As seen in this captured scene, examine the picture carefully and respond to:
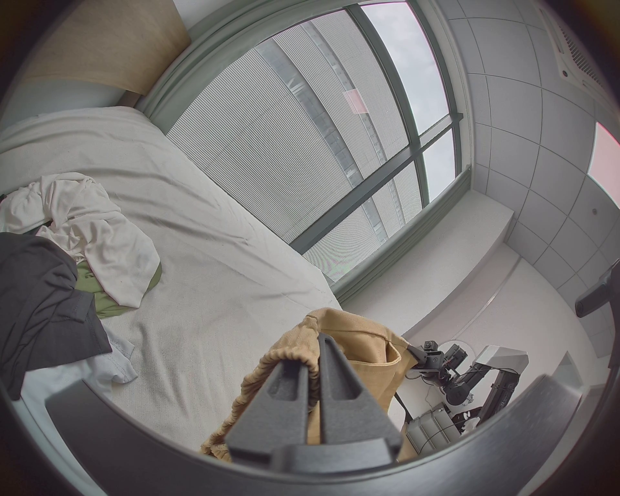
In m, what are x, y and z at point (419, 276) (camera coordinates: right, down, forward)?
(1.386, 0.363, 1.847)

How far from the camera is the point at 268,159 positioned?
42.23 inches

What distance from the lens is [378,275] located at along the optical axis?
209.8cm

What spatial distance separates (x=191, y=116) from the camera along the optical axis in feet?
2.33

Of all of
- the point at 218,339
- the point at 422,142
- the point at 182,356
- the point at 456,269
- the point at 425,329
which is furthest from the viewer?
the point at 425,329

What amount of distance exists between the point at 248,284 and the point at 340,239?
1.28m

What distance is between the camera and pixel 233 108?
79.3cm

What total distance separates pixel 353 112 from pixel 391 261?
5.642 feet

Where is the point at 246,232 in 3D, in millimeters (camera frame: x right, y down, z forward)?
(-316, -75, 809)

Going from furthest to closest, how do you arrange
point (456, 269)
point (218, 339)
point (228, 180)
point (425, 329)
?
point (425, 329), point (456, 269), point (228, 180), point (218, 339)

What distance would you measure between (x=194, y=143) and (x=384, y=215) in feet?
5.99

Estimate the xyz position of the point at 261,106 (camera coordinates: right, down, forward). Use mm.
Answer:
(-306, -906, 849)

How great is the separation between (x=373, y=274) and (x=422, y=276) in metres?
0.64

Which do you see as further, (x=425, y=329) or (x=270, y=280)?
(x=425, y=329)

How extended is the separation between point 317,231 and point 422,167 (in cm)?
143.6

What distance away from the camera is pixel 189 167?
2.302ft

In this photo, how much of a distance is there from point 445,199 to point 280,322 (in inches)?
94.80

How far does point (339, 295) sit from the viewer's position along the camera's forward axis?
6.618 ft

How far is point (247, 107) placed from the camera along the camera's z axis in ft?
2.69

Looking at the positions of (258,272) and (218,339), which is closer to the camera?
(218,339)

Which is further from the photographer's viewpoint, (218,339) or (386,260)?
(386,260)

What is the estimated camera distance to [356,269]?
6.355ft

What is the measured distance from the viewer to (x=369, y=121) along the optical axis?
1.14 metres
